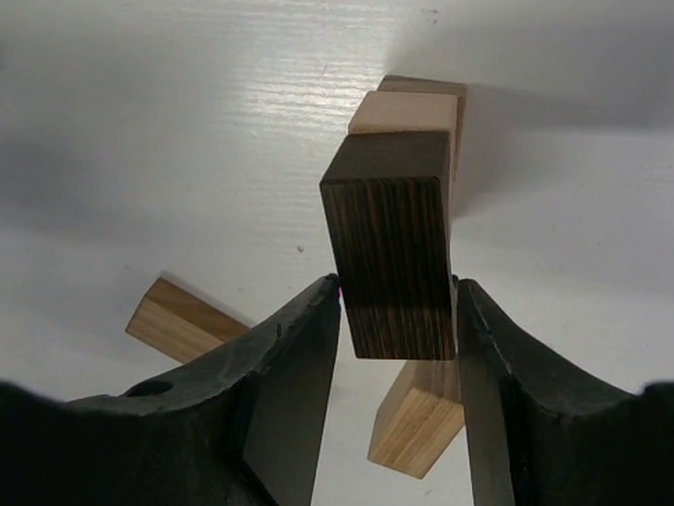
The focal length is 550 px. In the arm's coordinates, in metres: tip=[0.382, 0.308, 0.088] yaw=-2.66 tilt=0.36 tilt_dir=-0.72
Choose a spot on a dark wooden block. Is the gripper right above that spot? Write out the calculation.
Dark wooden block: at (385, 183)
Where the gripper would land: (396, 290)
Error right in the image: about -0.002 m
Error up in the image: about 0.034 m
Image right, in the arm's axes = (cos(yaw), sin(yaw)) = (cos(-2.66), sin(-2.66)) = (-0.886, -0.463)
Image up, in the arm's axes = (-sin(yaw), cos(yaw)) = (0.463, -0.886)
Move = error right * image right + error up * image up = -0.002 * (-0.886, -0.463) + 0.034 * (0.463, -0.886) = (0.018, -0.029) m
Goal = tip + move = (0.382, 0.308) + (0.018, -0.029) = (0.400, 0.279) m
Length of the move = sqrt(0.018^2 + (-0.029)^2) = 0.034 m
Lined up (within 0.02 m)? 0.034 >= 0.02, so no
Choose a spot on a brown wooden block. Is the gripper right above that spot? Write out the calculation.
Brown wooden block: at (174, 322)
Where the gripper would land: (396, 290)
Error right in the image: about -0.116 m
Error up in the image: about -0.075 m
Image right, in the arm's axes = (cos(yaw), sin(yaw)) = (cos(-2.66), sin(-2.66)) = (-0.886, -0.463)
Image up, in the arm's axes = (-sin(yaw), cos(yaw)) = (0.463, -0.886)
Move = error right * image right + error up * image up = -0.116 * (-0.886, -0.463) + (-0.075) * (0.463, -0.886) = (0.068, 0.120) m
Goal = tip + move = (0.382, 0.308) + (0.068, 0.120) = (0.450, 0.428) m
Length of the move = sqrt(0.068^2 + 0.120^2) = 0.138 m
Lined up (within 0.02 m)? 0.138 >= 0.02, so no
